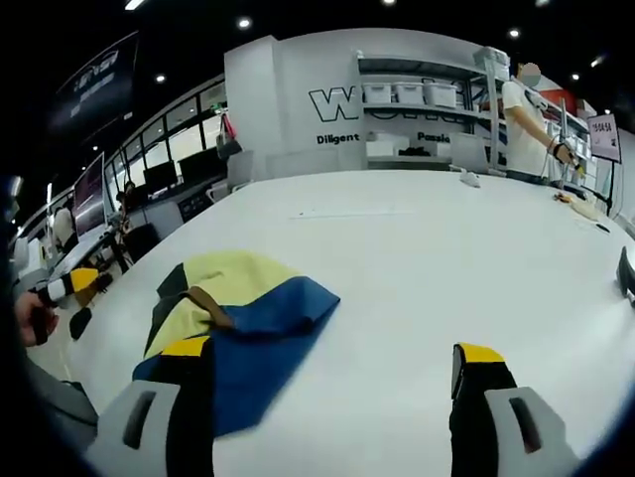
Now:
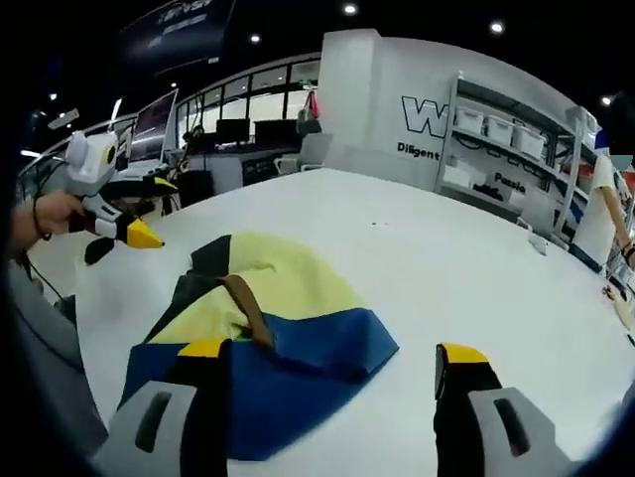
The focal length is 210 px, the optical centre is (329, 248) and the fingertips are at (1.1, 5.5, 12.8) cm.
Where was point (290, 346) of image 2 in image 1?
[248, 323]
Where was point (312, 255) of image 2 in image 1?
[250, 254]
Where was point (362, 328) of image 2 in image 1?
[300, 290]
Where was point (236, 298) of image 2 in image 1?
[197, 302]
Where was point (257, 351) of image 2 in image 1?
[224, 335]
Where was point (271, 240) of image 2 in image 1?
[215, 255]
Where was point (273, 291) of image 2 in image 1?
[225, 289]
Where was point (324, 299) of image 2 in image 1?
[266, 280]
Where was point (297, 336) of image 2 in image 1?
[252, 314]
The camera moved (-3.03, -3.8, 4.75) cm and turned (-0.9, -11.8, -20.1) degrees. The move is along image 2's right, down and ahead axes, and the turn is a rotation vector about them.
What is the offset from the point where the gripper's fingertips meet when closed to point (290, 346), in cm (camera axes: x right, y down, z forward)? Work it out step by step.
Same point in image 1: (248, 323)
Lens distortion: too large to triangulate
Depth ≈ 16.7 cm
Right of the camera ≈ -3.4 cm
Down from the camera ≈ 8.5 cm
From the fingertips = (right, down, depth) - fingertips = (-3.4, 8.5, 16.7) - (1.1, 5.5, 12.8) = (-4.5, 3.0, 3.9) cm
Would closing now pinch that exact spot? no
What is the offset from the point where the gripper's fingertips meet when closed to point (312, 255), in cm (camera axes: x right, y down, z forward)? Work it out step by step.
Same point in image 1: (250, 254)
Lens distortion: too large to triangulate
Depth ≈ 27.2 cm
Right of the camera = (x - centre x) · depth / focal length = (312 - 329) · 27.2 / 210 = -2.2 cm
Down from the camera = (y - centre y) · depth / focal length = (255 - 248) · 27.2 / 210 = 0.9 cm
From the fingertips = (right, down, depth) - fingertips = (-2.2, 0.9, 27.2) - (1.1, 5.5, 12.8) = (-3.3, -4.6, 14.4) cm
Would closing now pinch that exact spot? no
